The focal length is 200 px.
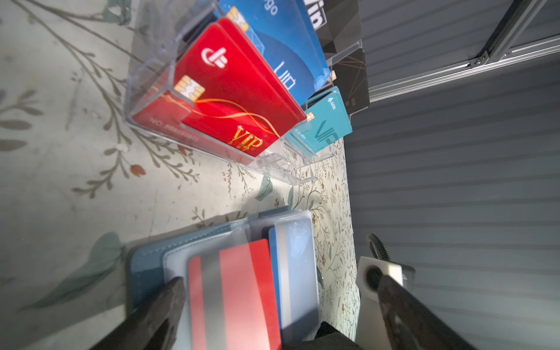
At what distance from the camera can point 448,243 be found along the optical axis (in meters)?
0.591

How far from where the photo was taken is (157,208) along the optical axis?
96mm

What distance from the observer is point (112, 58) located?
8.6cm

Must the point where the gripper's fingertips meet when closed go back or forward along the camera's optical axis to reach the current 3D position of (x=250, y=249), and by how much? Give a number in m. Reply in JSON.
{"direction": "forward", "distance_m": 0.036}

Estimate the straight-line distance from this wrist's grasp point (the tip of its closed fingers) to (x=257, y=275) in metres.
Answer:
0.039

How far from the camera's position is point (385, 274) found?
17.1cm

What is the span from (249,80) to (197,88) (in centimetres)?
2.5

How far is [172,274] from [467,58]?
0.895 m

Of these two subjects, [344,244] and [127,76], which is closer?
[127,76]

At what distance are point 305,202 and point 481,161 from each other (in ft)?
2.093

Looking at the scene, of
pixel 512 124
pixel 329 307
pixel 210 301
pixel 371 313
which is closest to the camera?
pixel 210 301

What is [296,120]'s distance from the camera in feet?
0.469

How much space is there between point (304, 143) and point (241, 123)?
9.6 cm

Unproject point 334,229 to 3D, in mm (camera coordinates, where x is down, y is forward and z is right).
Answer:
(111, 427, 117)

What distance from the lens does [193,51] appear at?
7.7 centimetres

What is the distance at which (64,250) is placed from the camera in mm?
67

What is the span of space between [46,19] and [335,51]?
5.71 inches

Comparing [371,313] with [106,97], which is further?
[371,313]

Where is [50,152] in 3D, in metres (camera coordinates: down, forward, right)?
(-0.007, 0.066, -0.078)

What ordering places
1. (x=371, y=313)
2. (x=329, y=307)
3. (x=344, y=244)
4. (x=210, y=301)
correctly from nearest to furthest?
1. (x=210, y=301)
2. (x=371, y=313)
3. (x=329, y=307)
4. (x=344, y=244)

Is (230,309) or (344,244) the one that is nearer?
(230,309)

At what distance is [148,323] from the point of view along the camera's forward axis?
0.070m

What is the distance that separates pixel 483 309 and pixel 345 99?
731 millimetres

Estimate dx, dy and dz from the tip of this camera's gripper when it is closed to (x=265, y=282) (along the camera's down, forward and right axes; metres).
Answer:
(0.017, 0.038, -0.009)

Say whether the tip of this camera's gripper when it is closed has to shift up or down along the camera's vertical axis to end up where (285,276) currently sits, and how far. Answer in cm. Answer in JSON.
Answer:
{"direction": "down", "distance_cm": 2.1}

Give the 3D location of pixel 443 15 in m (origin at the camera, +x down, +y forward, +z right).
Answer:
(-0.356, 0.467, 0.390)

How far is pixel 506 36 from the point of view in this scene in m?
0.500
